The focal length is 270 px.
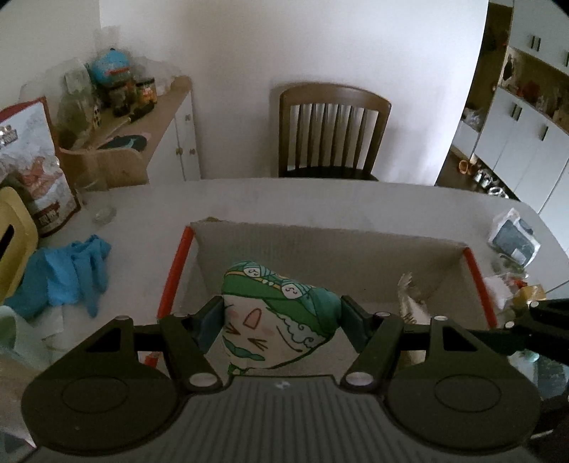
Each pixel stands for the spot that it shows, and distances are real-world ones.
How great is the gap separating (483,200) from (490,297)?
0.952 feet

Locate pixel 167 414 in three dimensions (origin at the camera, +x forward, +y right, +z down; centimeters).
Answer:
(4.5, -2.5, 3.9)

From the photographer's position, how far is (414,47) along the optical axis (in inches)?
30.87

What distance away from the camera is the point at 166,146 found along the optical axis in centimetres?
57.3

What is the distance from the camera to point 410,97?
96.0 centimetres

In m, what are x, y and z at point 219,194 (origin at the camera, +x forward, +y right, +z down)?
(0.417, -0.100, -0.069)

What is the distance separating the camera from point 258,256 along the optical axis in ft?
0.811

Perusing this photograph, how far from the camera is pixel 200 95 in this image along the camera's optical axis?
2.862 ft

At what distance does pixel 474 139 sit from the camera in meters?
2.023

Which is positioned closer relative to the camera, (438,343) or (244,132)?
(438,343)

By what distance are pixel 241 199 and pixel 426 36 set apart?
41.97 inches

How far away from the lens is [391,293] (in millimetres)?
280

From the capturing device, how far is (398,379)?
0.182ft

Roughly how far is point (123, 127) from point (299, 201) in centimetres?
50.0

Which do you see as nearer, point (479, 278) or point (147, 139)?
point (479, 278)

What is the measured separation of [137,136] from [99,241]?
0.308m

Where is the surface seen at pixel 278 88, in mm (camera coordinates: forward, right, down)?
(902, -12, -562)

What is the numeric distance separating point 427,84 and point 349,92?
0.428 meters

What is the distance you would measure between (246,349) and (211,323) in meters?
0.028

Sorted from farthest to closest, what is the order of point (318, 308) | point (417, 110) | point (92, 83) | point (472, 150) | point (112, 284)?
point (472, 150) > point (417, 110) > point (92, 83) > point (112, 284) > point (318, 308)

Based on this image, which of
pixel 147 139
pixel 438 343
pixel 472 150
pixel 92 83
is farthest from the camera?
pixel 472 150

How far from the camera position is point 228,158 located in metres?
1.091

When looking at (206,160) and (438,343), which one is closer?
(438,343)
